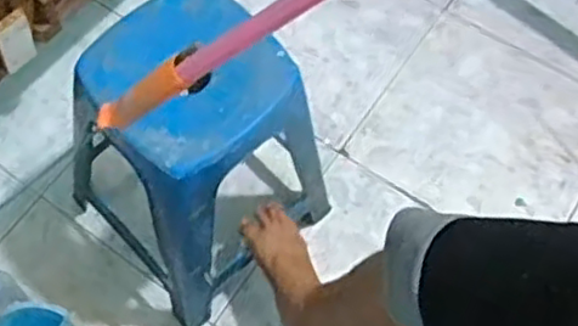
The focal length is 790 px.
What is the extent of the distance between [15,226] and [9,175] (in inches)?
4.25

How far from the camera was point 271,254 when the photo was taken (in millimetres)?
1189

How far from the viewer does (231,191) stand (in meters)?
1.41

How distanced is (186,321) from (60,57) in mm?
575

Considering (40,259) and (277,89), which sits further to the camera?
(40,259)

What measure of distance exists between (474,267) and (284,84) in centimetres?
37.1

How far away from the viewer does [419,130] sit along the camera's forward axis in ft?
4.96

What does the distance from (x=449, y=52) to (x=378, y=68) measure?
0.15 metres

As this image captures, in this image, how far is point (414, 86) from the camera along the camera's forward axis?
155.4 cm

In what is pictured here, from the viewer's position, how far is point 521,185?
1483mm

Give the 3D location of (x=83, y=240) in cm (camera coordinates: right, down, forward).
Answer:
(-36.3, 13.6, 137.4)

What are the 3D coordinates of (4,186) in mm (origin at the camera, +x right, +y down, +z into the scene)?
(-510, 43, 1375)

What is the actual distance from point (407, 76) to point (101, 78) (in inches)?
29.01

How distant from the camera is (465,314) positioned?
0.75m

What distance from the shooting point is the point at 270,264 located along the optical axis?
119.4cm

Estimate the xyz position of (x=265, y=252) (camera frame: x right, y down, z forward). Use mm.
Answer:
(-38, 134, 1207)

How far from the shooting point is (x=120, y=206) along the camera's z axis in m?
1.41

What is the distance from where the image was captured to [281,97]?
3.328 feet

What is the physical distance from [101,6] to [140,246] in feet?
1.71
